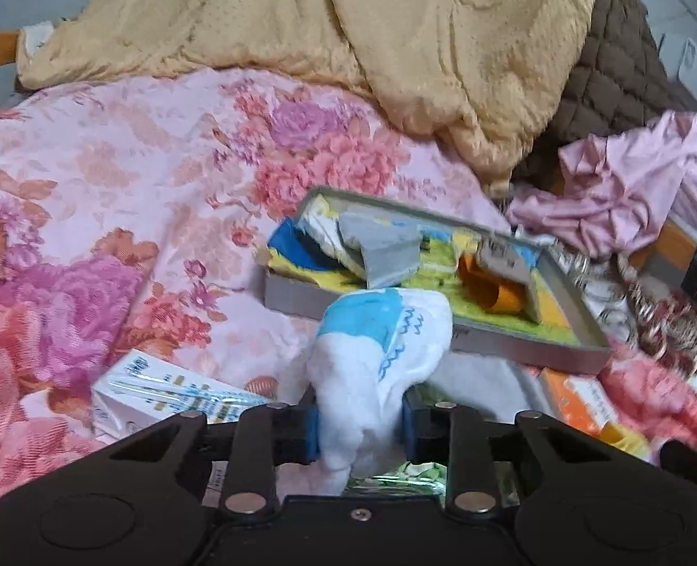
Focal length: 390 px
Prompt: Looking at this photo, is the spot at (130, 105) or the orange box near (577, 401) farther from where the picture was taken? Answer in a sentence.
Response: I think the spot at (130, 105).

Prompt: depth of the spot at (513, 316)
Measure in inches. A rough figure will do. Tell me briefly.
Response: Roughly 16 inches from the viewpoint.

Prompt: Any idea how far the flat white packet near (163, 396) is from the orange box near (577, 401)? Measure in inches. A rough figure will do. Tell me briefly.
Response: roughly 12 inches

